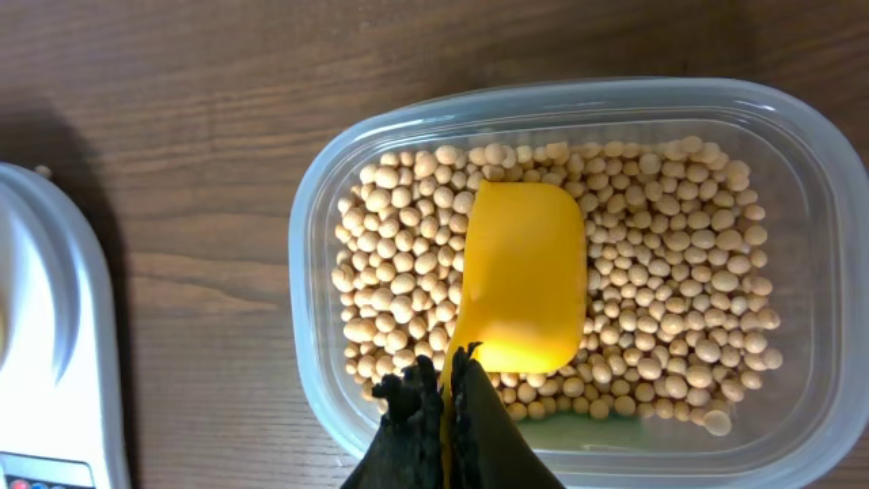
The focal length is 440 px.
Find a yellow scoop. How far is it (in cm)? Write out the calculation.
Position in the image: (523, 283)
Edges: (461, 295), (583, 317)
Size in the image = √((583 − 461)² + (317 − 295)²) = 124 px
Physical size ≈ 3.6 cm
Distance from the camera = focal length × physical size / size in the image = 440 × 3.6 / 124 = 12.8 cm
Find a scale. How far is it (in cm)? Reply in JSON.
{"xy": [61, 421], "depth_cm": 23.5}
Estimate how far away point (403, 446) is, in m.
0.07
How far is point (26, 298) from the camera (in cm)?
21.4
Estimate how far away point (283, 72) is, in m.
0.22
